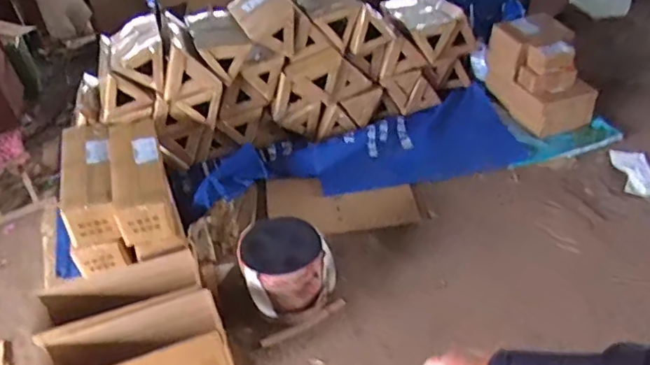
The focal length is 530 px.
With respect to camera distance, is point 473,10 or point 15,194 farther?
point 473,10

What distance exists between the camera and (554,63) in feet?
7.99

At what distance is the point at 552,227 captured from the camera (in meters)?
1.99

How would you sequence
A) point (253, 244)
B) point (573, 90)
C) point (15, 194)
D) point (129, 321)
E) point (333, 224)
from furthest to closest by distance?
1. point (573, 90)
2. point (15, 194)
3. point (333, 224)
4. point (253, 244)
5. point (129, 321)

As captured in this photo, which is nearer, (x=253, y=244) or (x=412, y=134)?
(x=253, y=244)

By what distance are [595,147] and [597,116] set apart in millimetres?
236

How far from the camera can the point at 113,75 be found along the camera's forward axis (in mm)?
1903

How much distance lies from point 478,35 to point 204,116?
4.416ft

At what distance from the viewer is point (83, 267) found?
5.655ft

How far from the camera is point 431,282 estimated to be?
6.707 feet

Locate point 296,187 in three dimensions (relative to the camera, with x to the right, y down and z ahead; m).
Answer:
(-0.109, 0.020, 2.056)

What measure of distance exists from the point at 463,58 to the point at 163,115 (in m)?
1.42

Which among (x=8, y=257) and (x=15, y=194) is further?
(x=15, y=194)

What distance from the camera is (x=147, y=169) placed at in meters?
1.77

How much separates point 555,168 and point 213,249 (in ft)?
4.72

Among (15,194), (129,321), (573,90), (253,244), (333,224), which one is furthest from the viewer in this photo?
(573,90)

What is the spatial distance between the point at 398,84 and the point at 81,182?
140.0 centimetres

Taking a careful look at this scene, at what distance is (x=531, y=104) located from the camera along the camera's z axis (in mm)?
2560

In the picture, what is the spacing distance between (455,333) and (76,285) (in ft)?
4.44

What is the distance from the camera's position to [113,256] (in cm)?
170.3

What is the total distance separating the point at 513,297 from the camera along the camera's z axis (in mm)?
2056

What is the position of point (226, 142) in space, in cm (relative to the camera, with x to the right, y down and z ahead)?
(-40.5, -16.3, 219.7)

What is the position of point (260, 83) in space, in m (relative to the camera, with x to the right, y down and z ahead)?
(-0.259, -0.396, 2.134)
